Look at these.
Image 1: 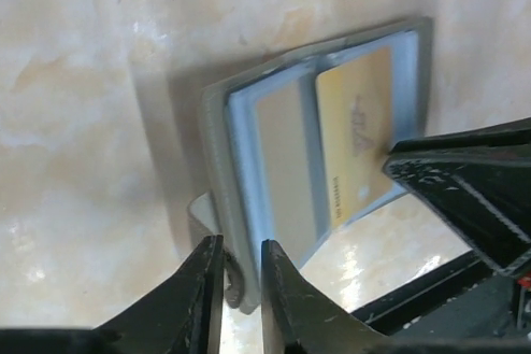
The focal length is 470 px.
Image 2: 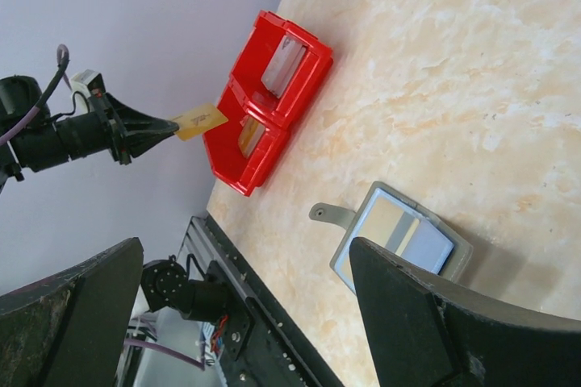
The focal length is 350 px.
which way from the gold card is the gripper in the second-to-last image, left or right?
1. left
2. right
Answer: 1
